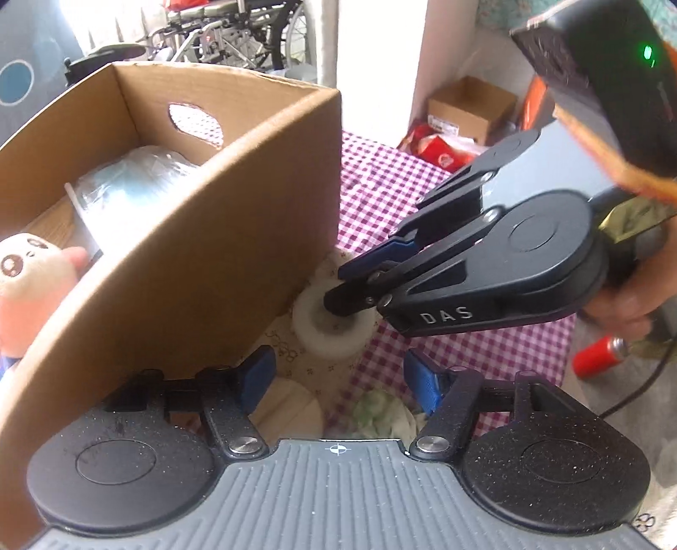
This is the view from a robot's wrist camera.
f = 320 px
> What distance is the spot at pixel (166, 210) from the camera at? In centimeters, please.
8.5 centimeters
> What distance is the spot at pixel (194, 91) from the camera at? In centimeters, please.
18.2 centimeters
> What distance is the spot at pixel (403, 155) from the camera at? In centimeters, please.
27.9 centimeters
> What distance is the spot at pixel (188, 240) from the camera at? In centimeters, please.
9.5 centimeters
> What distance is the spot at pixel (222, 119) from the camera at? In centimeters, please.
19.1 centimeters
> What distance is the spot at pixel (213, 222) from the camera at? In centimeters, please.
10.2 centimeters
